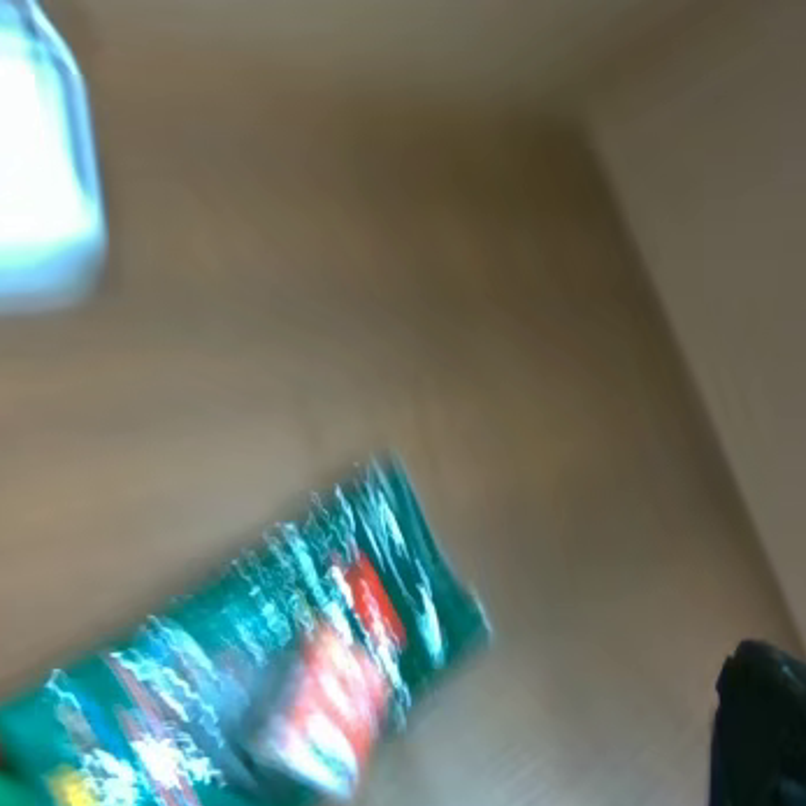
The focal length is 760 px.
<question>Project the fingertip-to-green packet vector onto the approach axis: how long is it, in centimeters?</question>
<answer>19.1</answer>
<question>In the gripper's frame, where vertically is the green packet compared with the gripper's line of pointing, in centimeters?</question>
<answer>down: 23.1</answer>
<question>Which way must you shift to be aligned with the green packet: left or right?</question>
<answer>left</answer>
